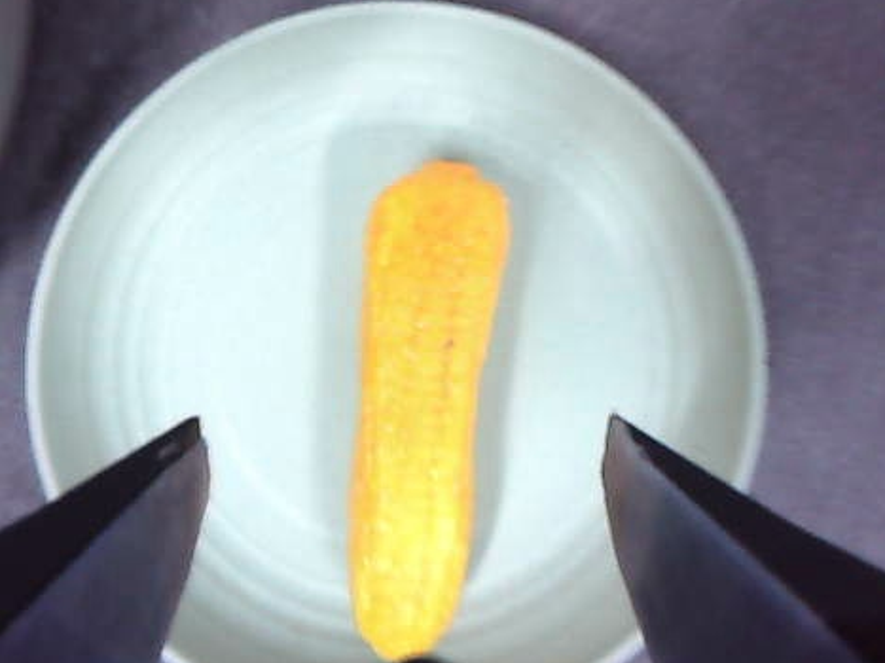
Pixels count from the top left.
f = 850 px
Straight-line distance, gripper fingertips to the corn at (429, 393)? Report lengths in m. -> Around 0.086 m to the corn at (429, 393).
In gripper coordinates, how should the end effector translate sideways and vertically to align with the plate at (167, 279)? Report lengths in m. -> Go 0.071 m to the left and 0.021 m down.
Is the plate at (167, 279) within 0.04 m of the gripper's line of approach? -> Nope.
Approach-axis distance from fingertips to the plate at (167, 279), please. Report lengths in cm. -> The plate at (167, 279) is 12.1 cm ahead.
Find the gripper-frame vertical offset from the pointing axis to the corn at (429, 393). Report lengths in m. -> The up/down move of the end effector in its own frame that lines it up with the corn at (429, 393) is 0.036 m down.
